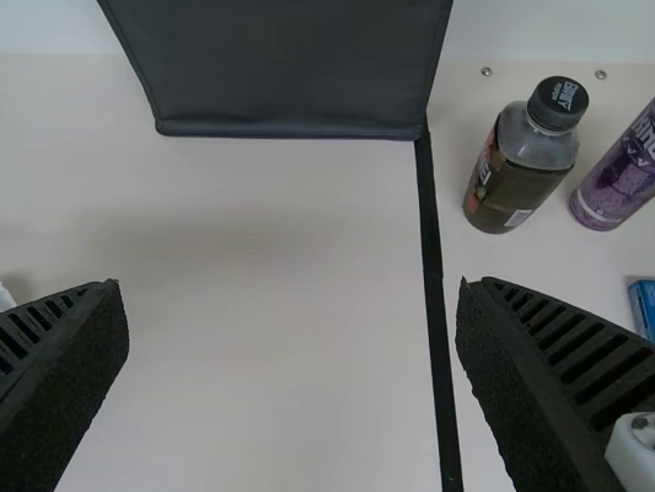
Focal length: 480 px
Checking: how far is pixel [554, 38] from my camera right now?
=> roughly 57.7 centimeters
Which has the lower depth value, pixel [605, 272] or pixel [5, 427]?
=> pixel [5, 427]
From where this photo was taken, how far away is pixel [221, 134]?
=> roughly 53.4 centimeters
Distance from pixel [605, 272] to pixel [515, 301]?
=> roughly 44.6 centimeters
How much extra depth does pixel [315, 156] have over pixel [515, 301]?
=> roughly 43.3 centimeters
